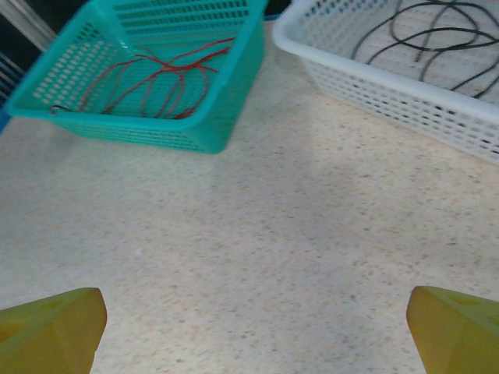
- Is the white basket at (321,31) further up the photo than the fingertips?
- Yes.
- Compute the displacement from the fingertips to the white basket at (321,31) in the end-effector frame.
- 82 millimeters to the right, 82 millimeters up and 343 millimeters forward.
